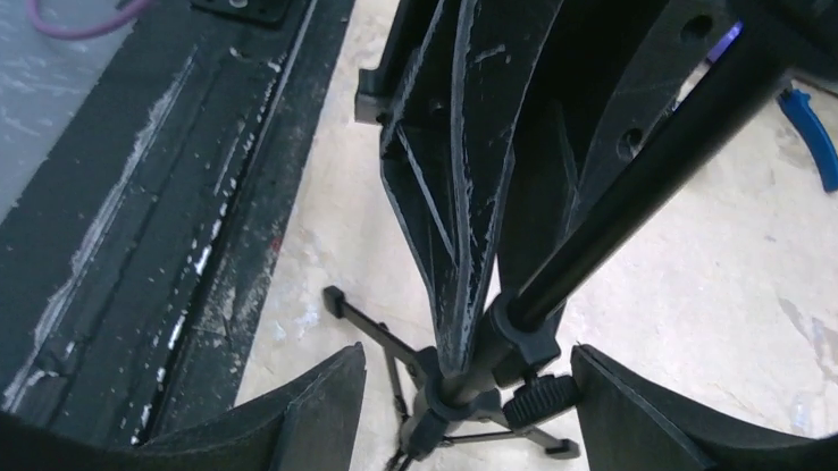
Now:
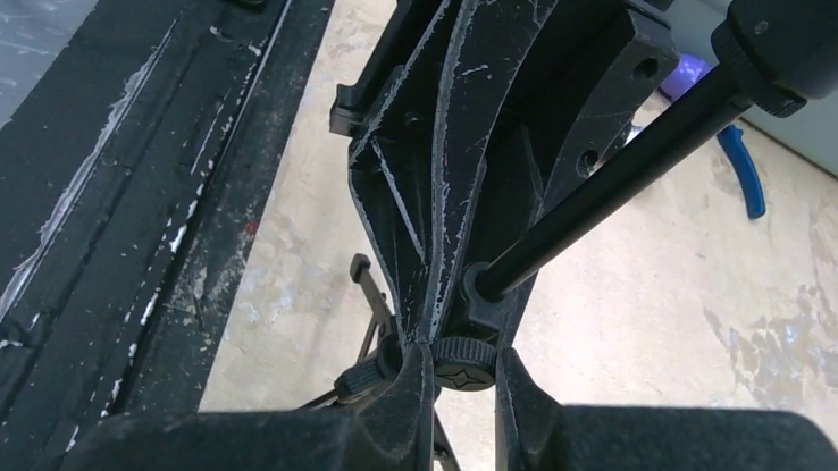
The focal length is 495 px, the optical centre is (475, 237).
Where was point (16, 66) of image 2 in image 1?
[52, 106]
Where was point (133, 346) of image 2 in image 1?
[161, 371]
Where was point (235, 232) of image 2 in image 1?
[262, 249]
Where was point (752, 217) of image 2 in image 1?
[829, 190]
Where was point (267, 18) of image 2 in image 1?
[285, 34]
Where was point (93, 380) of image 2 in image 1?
[123, 407]
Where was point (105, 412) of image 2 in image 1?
[135, 439]
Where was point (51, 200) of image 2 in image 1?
[82, 231]
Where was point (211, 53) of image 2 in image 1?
[232, 75]
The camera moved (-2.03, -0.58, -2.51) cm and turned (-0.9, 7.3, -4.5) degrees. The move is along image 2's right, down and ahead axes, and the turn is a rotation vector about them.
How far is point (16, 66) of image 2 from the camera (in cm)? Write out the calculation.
Same point in image 1: (52, 106)
Lens distortion: small
With the camera's turn undone = (52, 106) rotated by (0.9, -7.3, 4.5) degrees = (-60, 40)
Parallax in x = -60 − 16 = -76 px
Pixels from centre = -60 − 475 = -535 px
Depth = (focal length × move right − pixels from centre × move ahead) / parallax = (495 × (-2.03) − (-535) × (-2.51)) / (-76) = (-1004.85 − 1342.85) / (-76) = -2347.7 / (-76) = 30.9 cm
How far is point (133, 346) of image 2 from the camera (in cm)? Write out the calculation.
Same point in image 1: (161, 371)
Lens distortion: small
With the camera's turn undone = (161, 371) rotated by (0.9, -7.3, 4.5) degrees = (55, 345)
Parallax in x = 55 − 133 = -78 px
Pixels from centre = 55 − 475 = -420 px
Depth = (focal length × move right − pixels from centre × move ahead) / parallax = (495 × (-2.03) − (-420) × (-2.51)) / (-78) = (-1004.85 − 1054.2) / (-78) = -2059.05 / (-78) = 26.4 cm
